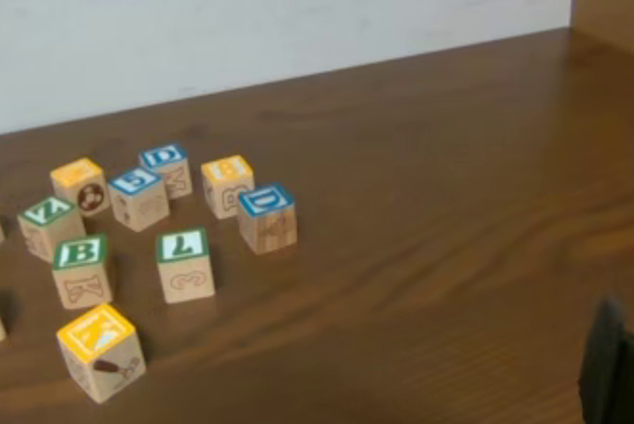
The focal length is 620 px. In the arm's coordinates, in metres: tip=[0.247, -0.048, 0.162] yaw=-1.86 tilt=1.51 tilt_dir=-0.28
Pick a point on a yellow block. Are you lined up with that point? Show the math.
Yellow block: pixel (102, 327)
Where the gripper would land if lowered straight down: below the image
Gap right in the image ~ -0.098 m
Gap up in the image ~ 0.169 m
Image right, in the arm's axes = (cos(yaw), sin(yaw)) = (cos(-1.86), sin(-1.86)) = (-0.285, -0.958)
Image up, in the arm's axes = (-sin(yaw), cos(yaw)) = (0.958, -0.285)
Move = gap right * image right + gap up * image up = -0.098 * (-0.285, -0.958) + 0.169 * (0.958, -0.285) = (0.190, 0.046) m
Target = tip + move = (0.247, -0.048) + (0.190, 0.046) = (0.437, -0.002) m
Distance to move = sqrt(0.190**2 + 0.046**2) = 0.195 m
Lined up (within 0.02 m)? 0.195 >= 0.02, so no
